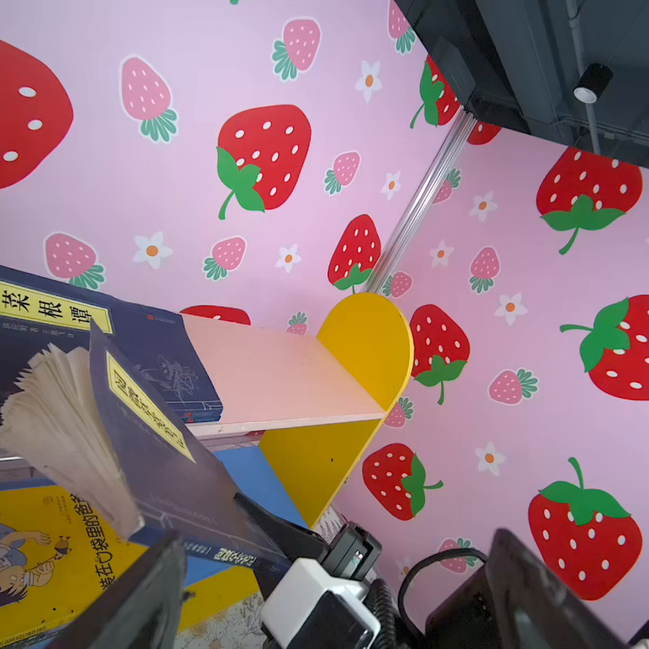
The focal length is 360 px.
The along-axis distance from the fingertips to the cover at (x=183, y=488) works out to 7.5 centimetres.
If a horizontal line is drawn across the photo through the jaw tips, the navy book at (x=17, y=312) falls above it.
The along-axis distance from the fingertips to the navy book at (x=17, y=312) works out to 19.6 centimetres.
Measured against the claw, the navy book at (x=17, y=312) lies left.
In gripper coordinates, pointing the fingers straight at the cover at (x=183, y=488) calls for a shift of 7.9 centimetres left and 5.9 centimetres down.
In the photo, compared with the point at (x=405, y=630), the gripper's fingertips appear higher.
